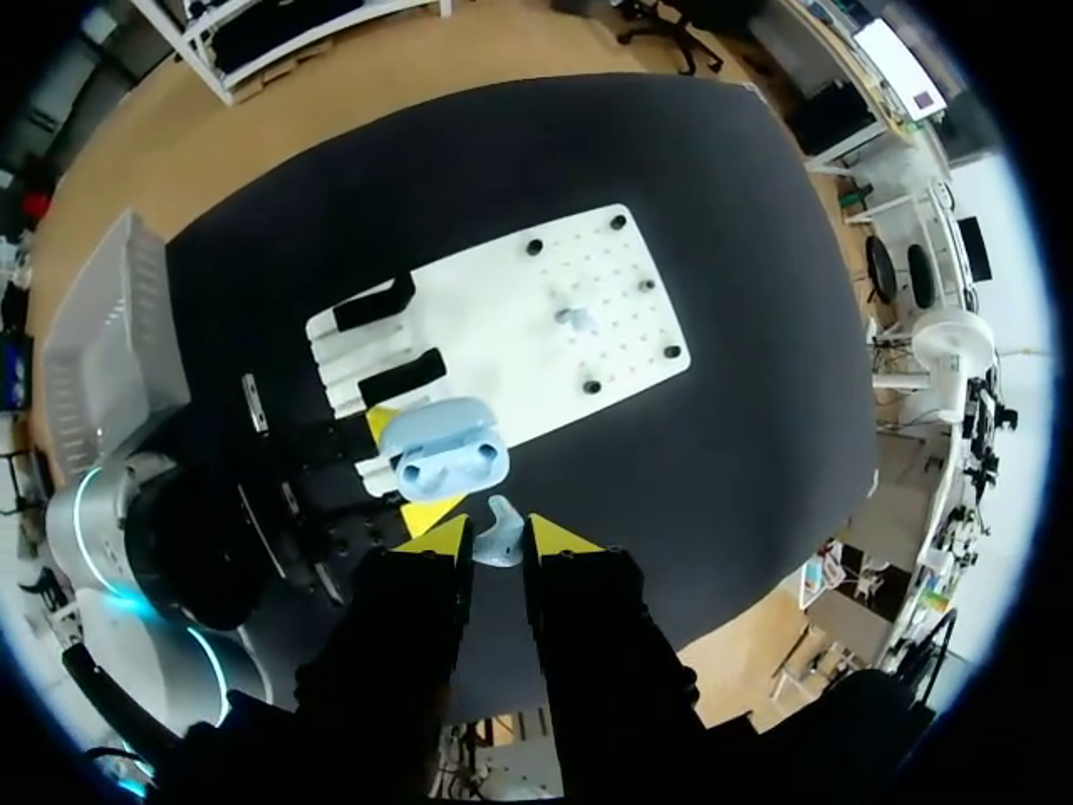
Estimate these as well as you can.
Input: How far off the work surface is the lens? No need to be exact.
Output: The camera is 28 centimeters above the work surface.
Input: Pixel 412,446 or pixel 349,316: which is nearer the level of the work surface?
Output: Of pixel 412,446 and pixel 349,316, pixel 349,316 is lower.
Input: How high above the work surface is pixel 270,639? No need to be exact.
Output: Relative to the work surface, the height of pixel 270,639 is 0 centimeters.
